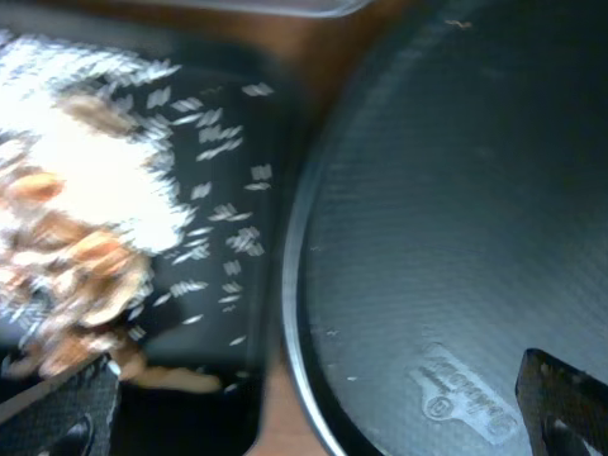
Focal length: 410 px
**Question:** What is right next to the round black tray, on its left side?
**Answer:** A black container holding rice and other food is next to the round tray on its left.

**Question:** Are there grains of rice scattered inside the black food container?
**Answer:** Yes, there are.

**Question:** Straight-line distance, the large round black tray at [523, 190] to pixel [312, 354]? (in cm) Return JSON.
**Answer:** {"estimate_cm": 13.8}

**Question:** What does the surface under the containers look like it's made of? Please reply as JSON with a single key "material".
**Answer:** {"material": "wood"}

